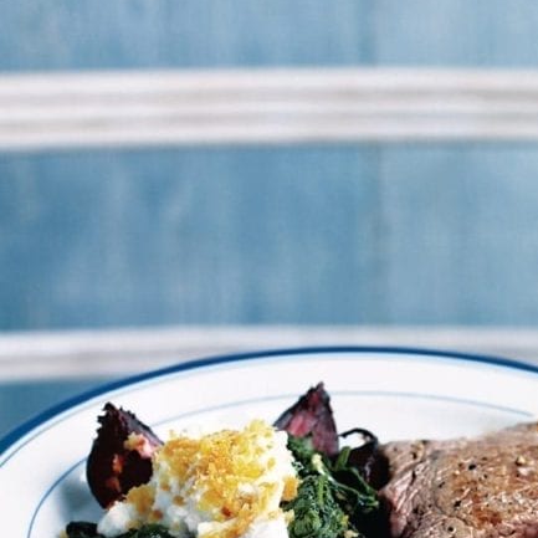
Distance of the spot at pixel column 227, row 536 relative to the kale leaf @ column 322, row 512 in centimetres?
4.1
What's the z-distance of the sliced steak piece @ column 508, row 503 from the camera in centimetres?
82.7
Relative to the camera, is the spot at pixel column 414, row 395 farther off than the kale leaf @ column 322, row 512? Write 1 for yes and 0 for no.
1
